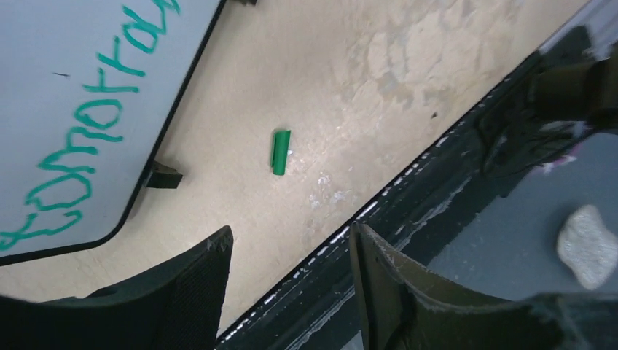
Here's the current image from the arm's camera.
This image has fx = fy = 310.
Relative to the gripper, the green marker is on the left.
From the fingertips, the distance to the whiteboard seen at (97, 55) comes to 14 centimeters.
The approach-axis offset between the TCP and the green marker is 14 centimeters.
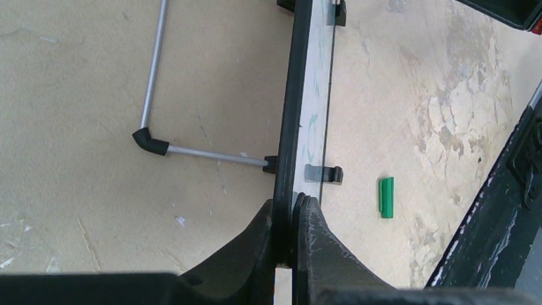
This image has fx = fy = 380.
Relative to the gripper, the green marker seen at (386, 182) is on the right.
The approach-axis offset between the TCP and the green marker seen at (386, 182) is 15 centimeters.
